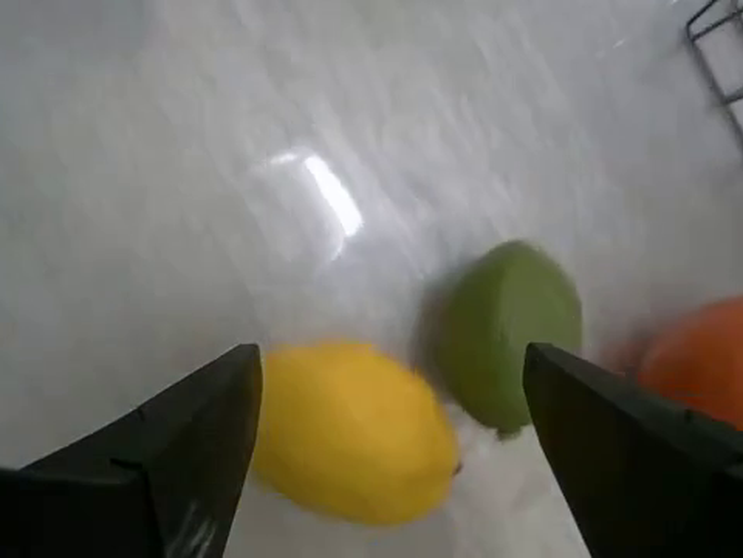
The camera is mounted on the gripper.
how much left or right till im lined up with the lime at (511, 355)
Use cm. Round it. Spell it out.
four centimetres to the right
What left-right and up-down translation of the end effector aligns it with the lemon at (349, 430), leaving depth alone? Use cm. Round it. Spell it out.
one centimetre to the left, three centimetres down
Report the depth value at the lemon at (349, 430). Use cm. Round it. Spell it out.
fourteen centimetres
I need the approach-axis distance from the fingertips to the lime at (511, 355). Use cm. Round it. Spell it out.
four centimetres
